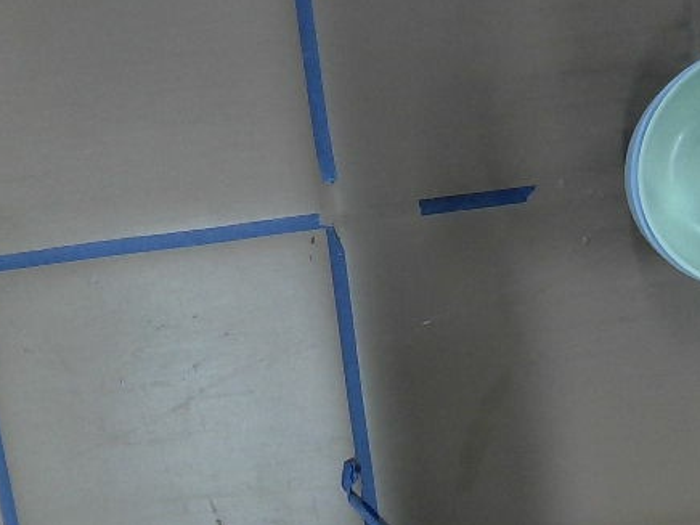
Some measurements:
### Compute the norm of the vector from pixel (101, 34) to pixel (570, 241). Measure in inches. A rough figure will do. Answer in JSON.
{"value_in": 13}

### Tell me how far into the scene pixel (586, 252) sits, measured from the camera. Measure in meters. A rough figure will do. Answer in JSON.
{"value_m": 0.48}

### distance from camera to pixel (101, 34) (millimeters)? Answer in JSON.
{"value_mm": 463}

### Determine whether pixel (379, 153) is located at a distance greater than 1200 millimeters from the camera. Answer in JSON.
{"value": false}

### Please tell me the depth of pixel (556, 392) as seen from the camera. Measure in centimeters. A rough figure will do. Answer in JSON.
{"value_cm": 49}

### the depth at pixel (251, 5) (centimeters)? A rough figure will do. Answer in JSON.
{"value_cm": 46}

